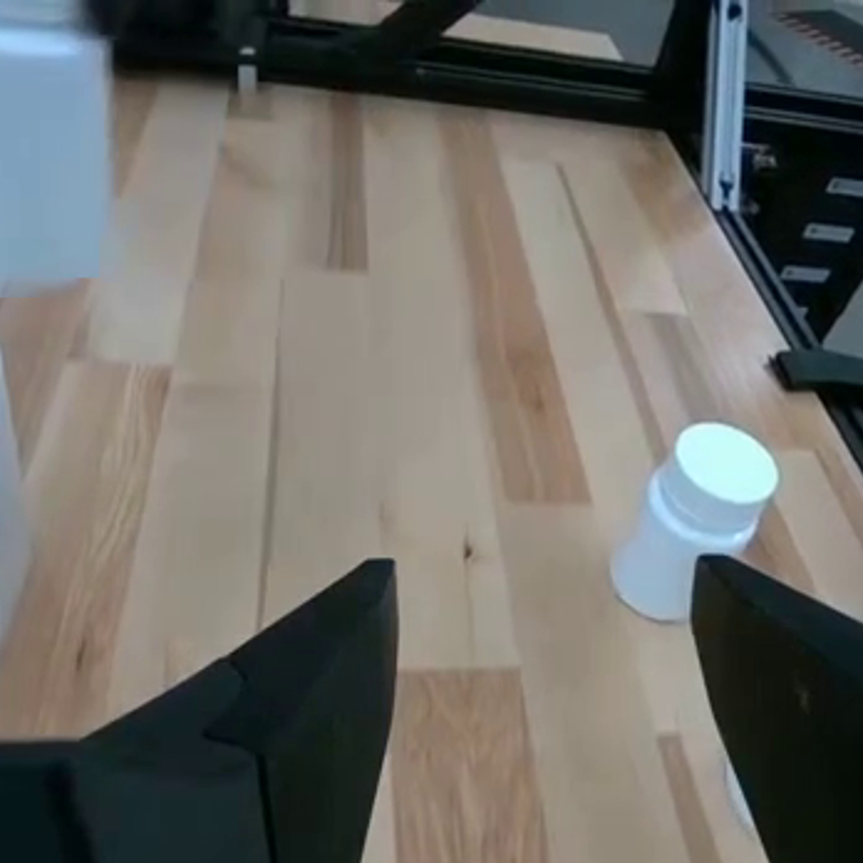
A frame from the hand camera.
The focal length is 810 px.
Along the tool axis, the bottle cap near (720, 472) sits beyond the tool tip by 14.8 cm.
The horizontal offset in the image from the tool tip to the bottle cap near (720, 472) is 6.7 cm right.
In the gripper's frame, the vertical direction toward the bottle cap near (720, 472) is down.
